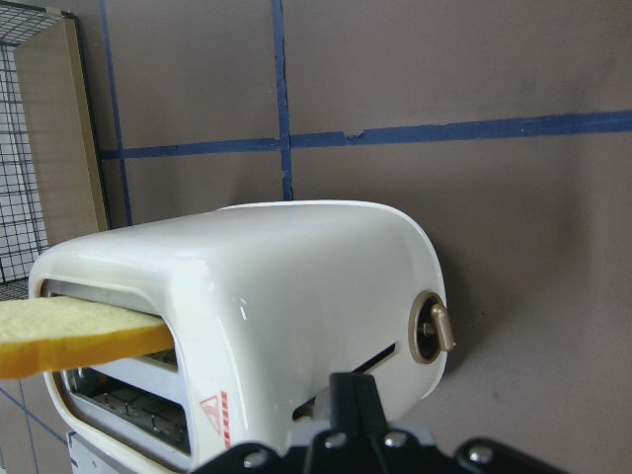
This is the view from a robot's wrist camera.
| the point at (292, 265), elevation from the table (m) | 0.12 |
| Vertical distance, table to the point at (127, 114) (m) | 0.00 |
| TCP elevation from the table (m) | 0.14 |
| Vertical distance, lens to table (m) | 0.26 |
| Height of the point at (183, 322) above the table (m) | 0.16 |
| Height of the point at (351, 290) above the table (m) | 0.10 |
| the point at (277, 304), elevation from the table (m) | 0.14 |
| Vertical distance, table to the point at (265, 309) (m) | 0.15 |
